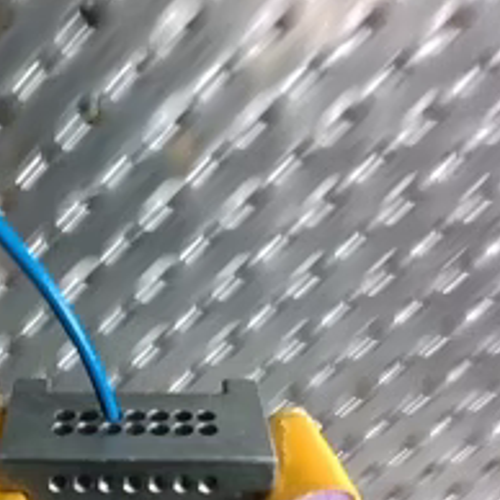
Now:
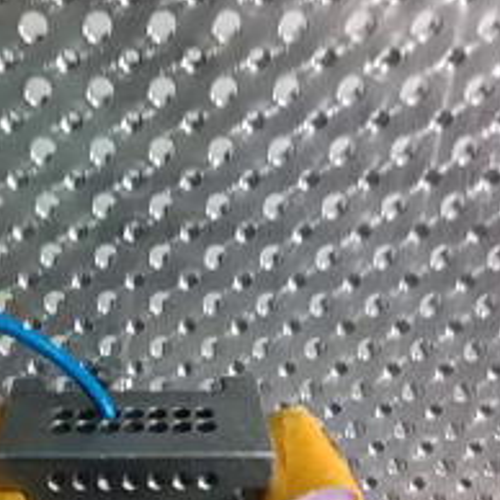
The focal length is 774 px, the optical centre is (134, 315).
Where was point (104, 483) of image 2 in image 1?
moved
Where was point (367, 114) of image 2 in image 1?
out of view
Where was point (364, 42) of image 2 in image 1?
out of view
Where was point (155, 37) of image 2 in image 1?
out of view
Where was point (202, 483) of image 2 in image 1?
moved
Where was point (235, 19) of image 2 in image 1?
out of view
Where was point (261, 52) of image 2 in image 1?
out of view
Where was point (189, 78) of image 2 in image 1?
out of view
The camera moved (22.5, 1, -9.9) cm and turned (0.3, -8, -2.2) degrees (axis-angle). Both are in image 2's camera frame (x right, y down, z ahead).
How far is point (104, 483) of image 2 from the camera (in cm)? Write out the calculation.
Match in image 1: it moved, so can't triangulate
Depth ≈ 11.7 cm
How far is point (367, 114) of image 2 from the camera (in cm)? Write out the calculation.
Match in image 1: out of view, so can't triangulate
Depth ≈ 25.4 cm
